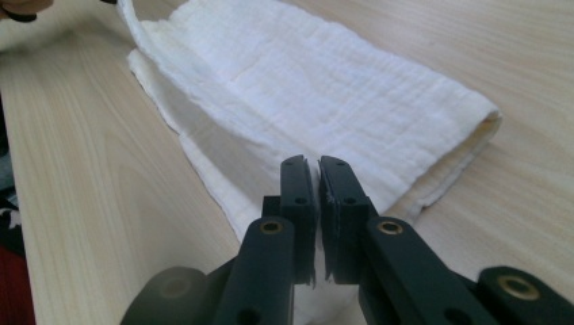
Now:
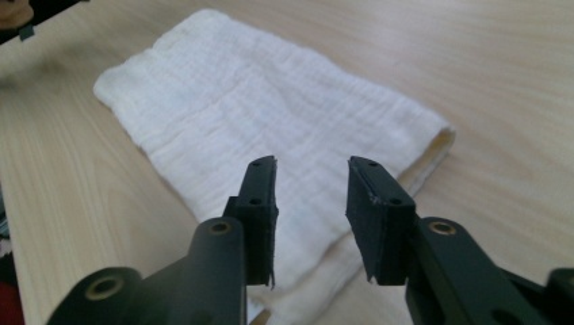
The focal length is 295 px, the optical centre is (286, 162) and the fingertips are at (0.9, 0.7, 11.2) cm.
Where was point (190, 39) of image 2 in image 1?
[207, 12]
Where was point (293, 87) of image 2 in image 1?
[318, 63]
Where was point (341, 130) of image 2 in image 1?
[372, 109]
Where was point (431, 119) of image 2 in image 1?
[478, 101]
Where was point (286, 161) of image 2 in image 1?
[308, 140]
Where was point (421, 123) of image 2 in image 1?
[466, 104]
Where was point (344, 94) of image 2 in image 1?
[376, 71]
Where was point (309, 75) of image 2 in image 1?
[337, 50]
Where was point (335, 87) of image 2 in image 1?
[366, 64]
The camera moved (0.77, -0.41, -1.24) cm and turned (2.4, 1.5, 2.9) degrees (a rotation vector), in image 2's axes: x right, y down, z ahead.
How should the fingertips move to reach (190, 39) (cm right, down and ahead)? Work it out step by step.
In image 1: (207, 12)
Lens distortion: small
Without the rotation = (207, 12) rotated by (-2.4, -1.5, -2.9) degrees = (193, 30)
Parallax in y = 30 - 39 = -9 px, too small to triangulate
Depth by eye ≈ 29.7 cm
Right of the camera = (x - centre x) × depth / focal length = (190 - 286) × 29.7 / 295 = -9.7 cm
Down from the camera = (y - centre y) × depth / focal length = (39 - 162) × 29.7 / 295 = -12.4 cm
From the fingertips = (right, down, depth) - fingertips = (-9.7, -12.4, 29.7) - (0.9, 0.7, 11.2) = (-10.6, -13.1, 18.5) cm
Between the fingers? no
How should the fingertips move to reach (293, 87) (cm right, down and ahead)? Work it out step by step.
In image 1: (318, 63)
Lens distortion: small
Without the rotation = (318, 63) rotated by (-2.4, -1.5, -2.9) degrees = (305, 76)
Parallax in x = 305 - 293 = 12 px
Pixels from centre = 305 - 286 = 19 px
Depth = (focal length × move right - pixels from centre × move ahead) / parallax = (295 × 0.77 - 19 × (-1.24)) / 12 = (227.15 - (-23.56)) / 12 = 250.71 / 12 = 20.9 cm
Right of the camera = (x - centre x) × depth / focal length = (293 - 286) × 20.9 / 295 = 0.5 cm
Down from the camera = (y - centre y) × depth / focal length = (87 - 162) × 20.9 / 295 = -5.3 cm
From the fingertips = (right, down, depth) - fingertips = (0.5, -5.3, 20.9) - (0.9, 0.7, 11.2) = (-0.4, -6.0, 9.7) cm
Between the fingers? no
